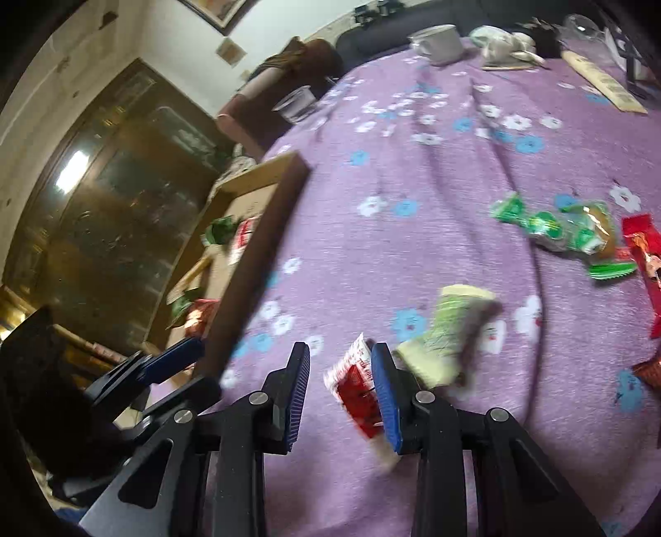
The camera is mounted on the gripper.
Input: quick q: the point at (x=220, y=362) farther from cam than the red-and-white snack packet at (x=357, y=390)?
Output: Yes.
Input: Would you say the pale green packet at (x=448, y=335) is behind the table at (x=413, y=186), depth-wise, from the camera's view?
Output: No.
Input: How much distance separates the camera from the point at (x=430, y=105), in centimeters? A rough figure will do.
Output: Maybe 23 centimeters.
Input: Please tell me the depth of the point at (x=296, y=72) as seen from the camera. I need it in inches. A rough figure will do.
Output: Close to 43 inches.
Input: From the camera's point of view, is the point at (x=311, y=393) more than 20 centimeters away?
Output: No.
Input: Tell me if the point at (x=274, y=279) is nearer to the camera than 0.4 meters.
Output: Yes.
